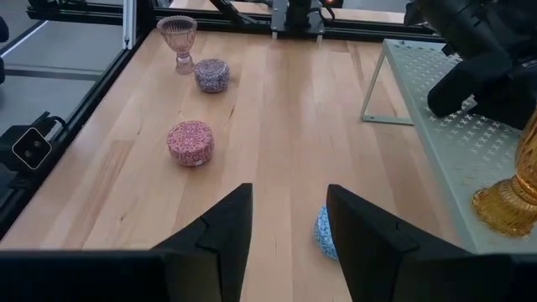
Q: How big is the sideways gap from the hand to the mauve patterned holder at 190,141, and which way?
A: Left by 114mm
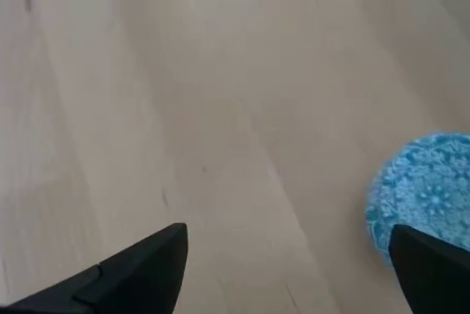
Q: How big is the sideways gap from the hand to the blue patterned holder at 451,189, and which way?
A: Right by 65mm
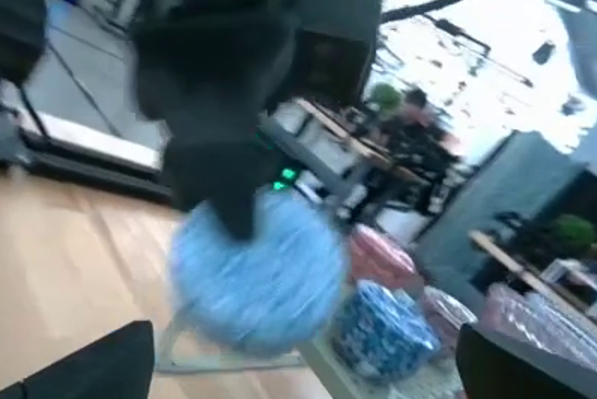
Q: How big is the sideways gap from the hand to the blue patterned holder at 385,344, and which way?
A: Right by 62mm
